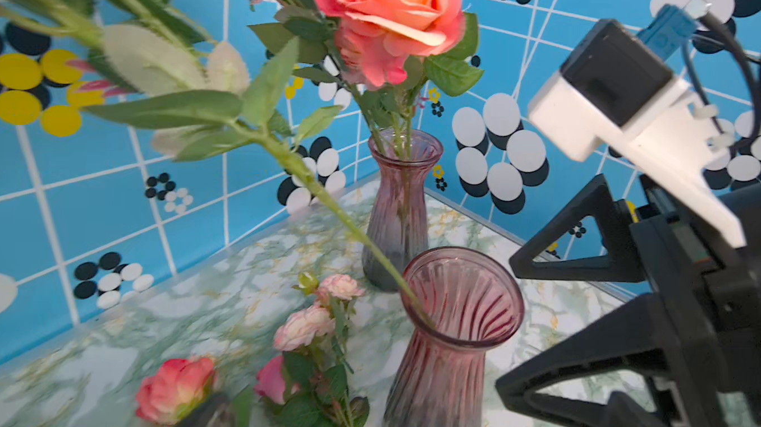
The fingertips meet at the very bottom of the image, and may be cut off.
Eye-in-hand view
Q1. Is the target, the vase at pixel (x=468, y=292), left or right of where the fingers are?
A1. To line up with the vase at pixel (x=468, y=292), the gripper must shift right.

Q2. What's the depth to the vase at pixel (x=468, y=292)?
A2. From where the picture was taken, the vase at pixel (x=468, y=292) is about 34.1 cm away.

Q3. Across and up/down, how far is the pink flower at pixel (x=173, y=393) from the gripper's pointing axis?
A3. To line the gripper up with the pink flower at pixel (x=173, y=393) in its own frame, it should move 23.7 cm left and 24.5 cm down.

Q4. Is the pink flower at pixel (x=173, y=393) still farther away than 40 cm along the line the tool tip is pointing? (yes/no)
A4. no

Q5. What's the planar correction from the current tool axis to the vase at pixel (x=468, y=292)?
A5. Aligning the claw with the vase at pixel (x=468, y=292) in the end effector's frame takes 5.3 cm right and 13.7 cm down.

